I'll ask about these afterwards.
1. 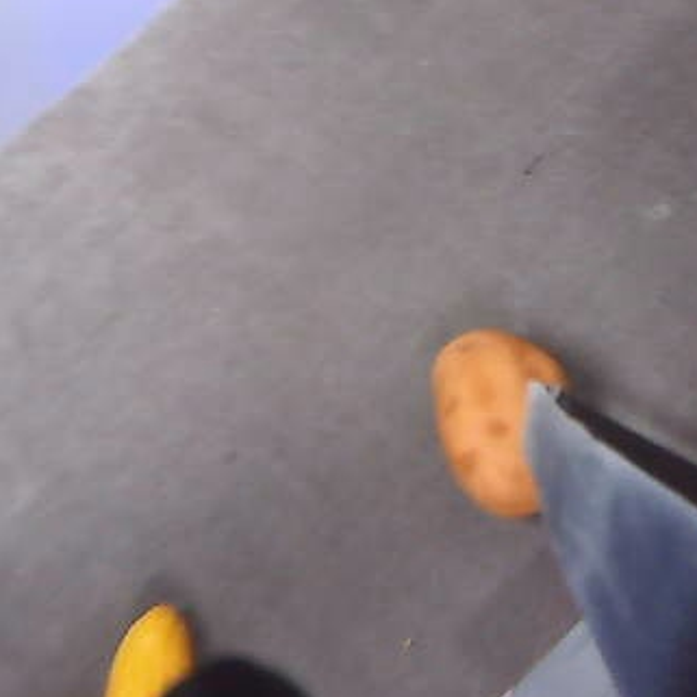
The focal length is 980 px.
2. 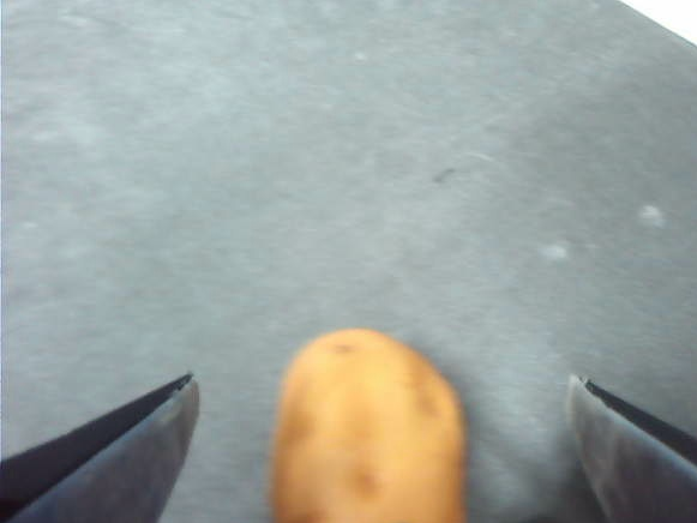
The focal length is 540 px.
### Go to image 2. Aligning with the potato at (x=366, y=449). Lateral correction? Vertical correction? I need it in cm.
Left 1 cm and down 3 cm

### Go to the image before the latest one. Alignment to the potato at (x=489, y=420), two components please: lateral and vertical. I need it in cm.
Right 12 cm and down 17 cm

